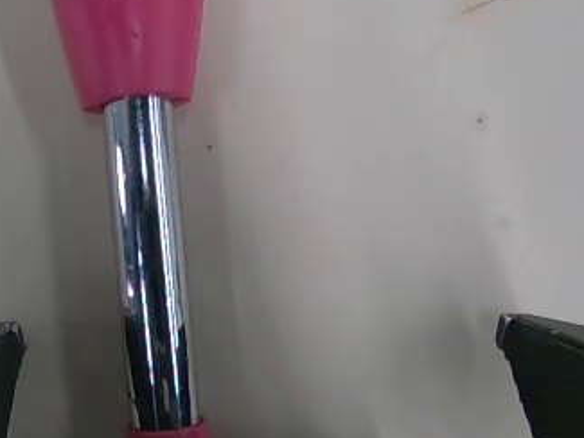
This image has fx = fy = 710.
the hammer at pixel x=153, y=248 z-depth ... 9 cm
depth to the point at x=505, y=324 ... 10 cm
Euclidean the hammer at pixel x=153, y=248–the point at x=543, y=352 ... 5 cm
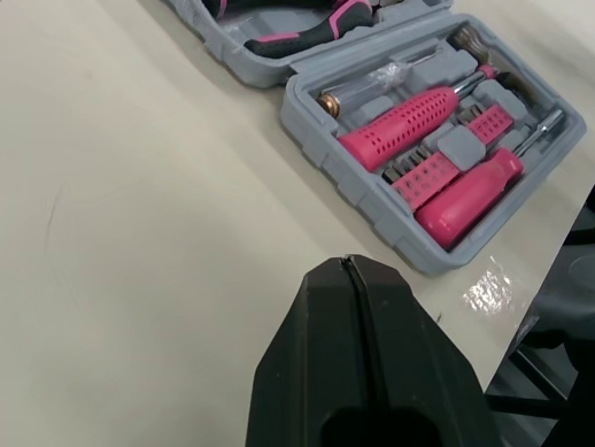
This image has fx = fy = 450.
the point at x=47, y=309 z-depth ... 15 cm
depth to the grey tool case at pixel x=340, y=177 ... 21 cm
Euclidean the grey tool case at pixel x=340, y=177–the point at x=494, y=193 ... 9 cm
